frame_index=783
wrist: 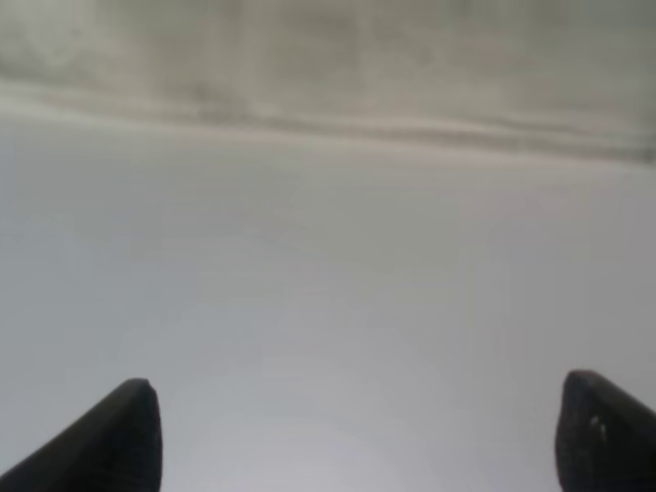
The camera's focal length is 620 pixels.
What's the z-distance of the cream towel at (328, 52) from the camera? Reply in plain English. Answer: Looks like 15.7 centimetres.
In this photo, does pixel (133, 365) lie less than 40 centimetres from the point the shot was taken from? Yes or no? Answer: Yes
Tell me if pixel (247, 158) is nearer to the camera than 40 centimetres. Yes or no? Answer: Yes
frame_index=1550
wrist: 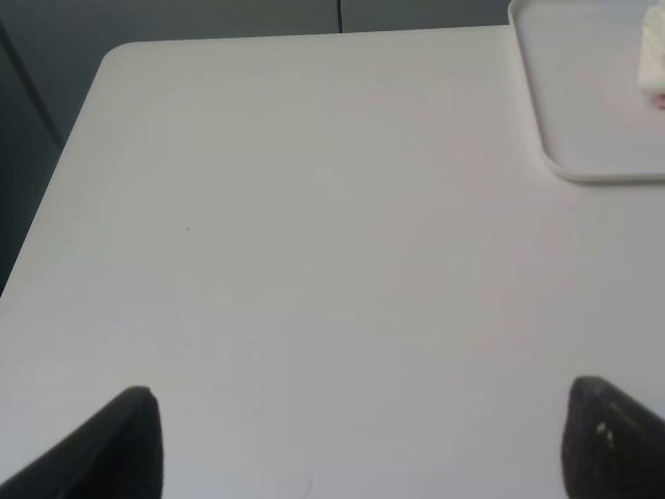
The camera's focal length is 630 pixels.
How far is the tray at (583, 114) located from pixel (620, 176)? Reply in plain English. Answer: Estimated: 7.0 centimetres.
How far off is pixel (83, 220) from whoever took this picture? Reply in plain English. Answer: Roughly 45.1 centimetres.
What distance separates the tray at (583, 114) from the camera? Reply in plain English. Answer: I'd estimate 48.4 centimetres.
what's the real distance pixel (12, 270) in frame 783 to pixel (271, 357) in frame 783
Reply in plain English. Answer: Close to 8.0 centimetres.
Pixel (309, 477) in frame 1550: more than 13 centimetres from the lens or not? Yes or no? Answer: Yes
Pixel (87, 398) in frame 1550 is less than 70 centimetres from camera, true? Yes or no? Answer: Yes
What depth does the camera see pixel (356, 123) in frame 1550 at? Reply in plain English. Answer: I'd estimate 50.2 centimetres.
